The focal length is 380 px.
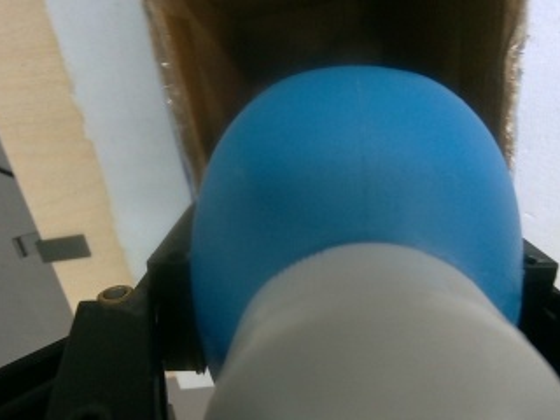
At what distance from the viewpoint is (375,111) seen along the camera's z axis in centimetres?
7.9

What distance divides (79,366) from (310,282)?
42 mm

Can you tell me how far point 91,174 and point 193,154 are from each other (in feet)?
0.750

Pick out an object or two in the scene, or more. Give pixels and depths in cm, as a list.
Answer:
- blue bottle [359, 175]: 7.4 cm
- white cap [387, 342]: 5.1 cm

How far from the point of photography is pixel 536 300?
0.088 m

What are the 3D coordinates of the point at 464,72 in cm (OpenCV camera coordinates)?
(6.2, -4.6, 12.5)

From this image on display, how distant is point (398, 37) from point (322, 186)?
0.177 metres

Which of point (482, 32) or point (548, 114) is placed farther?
point (548, 114)

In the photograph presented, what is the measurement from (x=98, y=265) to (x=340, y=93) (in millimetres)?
318

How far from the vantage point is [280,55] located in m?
0.255

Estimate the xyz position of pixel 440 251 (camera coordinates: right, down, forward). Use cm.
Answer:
(3.1, 0.8, 7.3)

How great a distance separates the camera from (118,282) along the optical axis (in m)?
0.341

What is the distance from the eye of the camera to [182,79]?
0.114 meters

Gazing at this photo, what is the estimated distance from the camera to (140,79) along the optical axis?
0.275 metres

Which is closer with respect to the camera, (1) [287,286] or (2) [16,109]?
(1) [287,286]

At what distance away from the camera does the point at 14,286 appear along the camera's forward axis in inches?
44.24

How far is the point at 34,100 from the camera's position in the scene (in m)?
0.296

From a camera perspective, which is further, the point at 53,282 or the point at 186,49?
the point at 53,282
